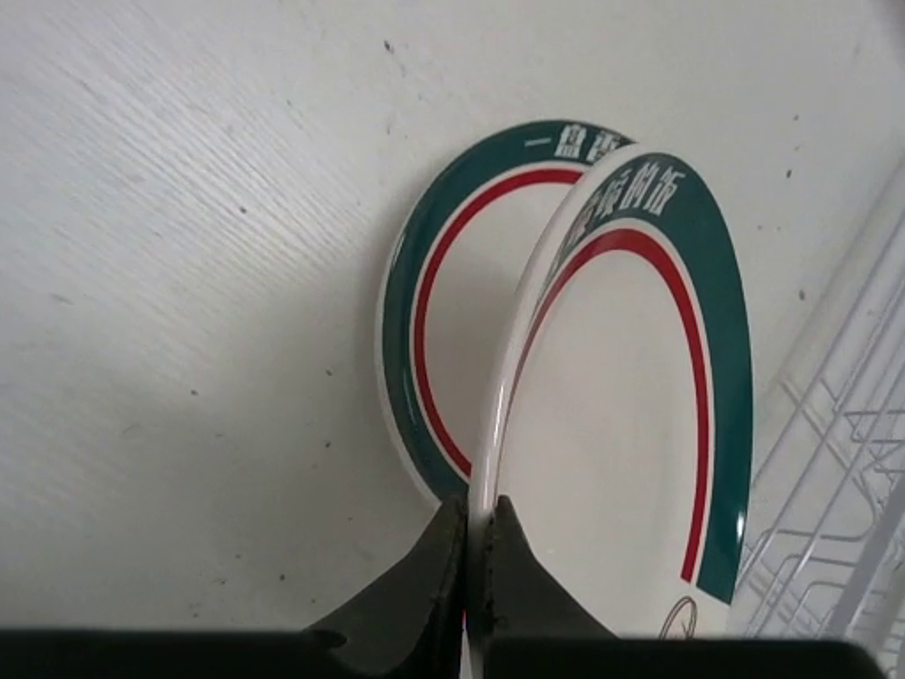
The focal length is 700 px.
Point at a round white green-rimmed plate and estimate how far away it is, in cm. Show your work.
Location: (466, 240)
Opposite edges: (395, 440), (545, 121)
Apparent span = √((545 − 395)² + (440 − 121)²) = 353 px
Physical span ≈ 15.3 cm
Depth = focal length × physical span / apparent span = 700 × 15.3 / 353 = 30.3 cm
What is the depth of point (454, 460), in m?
0.299
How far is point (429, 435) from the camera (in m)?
0.290
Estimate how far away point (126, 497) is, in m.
0.247
